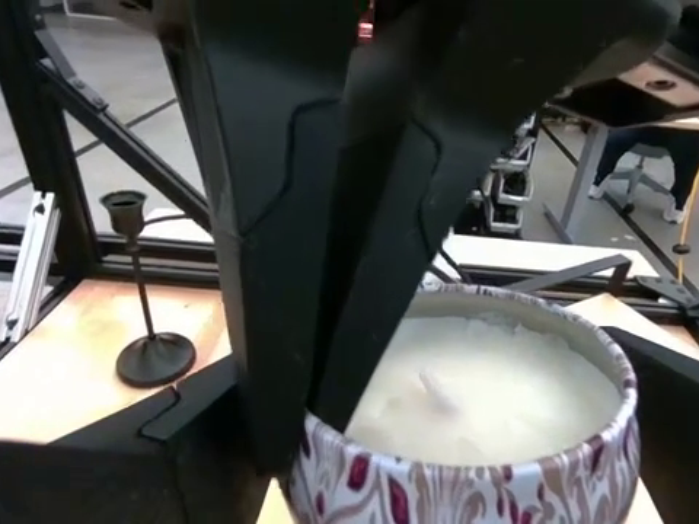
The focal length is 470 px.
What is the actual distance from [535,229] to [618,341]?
251.3cm

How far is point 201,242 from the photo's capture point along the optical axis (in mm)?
612

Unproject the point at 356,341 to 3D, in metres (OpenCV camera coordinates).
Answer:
(0.001, 0.012, 0.069)

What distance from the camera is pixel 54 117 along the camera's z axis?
0.480 m

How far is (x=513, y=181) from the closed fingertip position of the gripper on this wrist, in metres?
2.179

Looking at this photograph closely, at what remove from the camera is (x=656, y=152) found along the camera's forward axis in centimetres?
243.4

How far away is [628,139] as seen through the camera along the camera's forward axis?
235.9 centimetres

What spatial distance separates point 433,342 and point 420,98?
0.056 metres

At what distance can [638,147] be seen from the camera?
245.6 centimetres

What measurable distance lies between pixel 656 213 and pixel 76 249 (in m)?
3.138

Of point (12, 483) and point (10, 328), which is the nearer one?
point (12, 483)

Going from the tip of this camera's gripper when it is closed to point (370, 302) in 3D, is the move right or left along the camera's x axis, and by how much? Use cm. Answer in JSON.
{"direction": "left", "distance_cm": 1.9}

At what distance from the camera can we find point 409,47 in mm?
66

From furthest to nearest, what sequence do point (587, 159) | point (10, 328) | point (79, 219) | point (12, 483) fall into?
point (587, 159)
point (79, 219)
point (10, 328)
point (12, 483)

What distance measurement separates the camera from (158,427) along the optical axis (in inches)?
2.53

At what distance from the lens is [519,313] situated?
0.100 m

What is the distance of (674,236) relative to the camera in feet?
8.287

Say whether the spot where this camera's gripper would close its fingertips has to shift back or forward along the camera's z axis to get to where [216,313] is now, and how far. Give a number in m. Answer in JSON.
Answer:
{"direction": "forward", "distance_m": 0.423}

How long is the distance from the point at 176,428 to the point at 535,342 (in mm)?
70

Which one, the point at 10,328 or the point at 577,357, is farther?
the point at 10,328

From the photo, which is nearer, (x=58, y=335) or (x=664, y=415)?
(x=664, y=415)

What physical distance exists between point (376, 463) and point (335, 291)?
0.078 feet

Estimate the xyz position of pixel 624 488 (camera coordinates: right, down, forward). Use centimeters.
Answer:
(3.9, 3.3, 6.3)

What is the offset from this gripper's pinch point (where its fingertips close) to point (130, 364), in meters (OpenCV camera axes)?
(-0.221, 0.075, 0.344)

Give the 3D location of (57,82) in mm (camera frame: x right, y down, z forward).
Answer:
(-264, -164, 456)

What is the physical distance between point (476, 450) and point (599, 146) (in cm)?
252.9

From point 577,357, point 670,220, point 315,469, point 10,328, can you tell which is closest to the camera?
point 315,469
